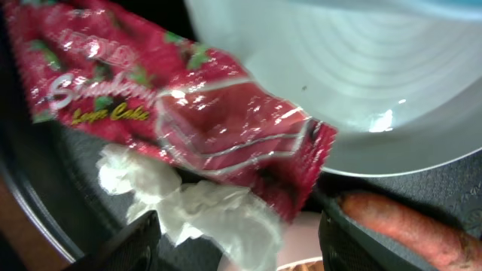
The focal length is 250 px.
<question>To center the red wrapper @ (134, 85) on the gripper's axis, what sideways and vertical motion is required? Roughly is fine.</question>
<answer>left 4 cm and up 5 cm</answer>
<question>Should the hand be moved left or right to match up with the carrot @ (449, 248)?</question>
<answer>right</answer>
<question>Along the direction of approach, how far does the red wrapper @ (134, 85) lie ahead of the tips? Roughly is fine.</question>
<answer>approx. 3 cm</answer>
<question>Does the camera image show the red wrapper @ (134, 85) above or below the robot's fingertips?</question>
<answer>above</answer>
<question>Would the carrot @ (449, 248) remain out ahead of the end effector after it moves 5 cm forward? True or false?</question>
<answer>false</answer>
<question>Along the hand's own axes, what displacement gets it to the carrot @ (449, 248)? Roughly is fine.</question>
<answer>right 13 cm, down 5 cm and forward 3 cm</answer>
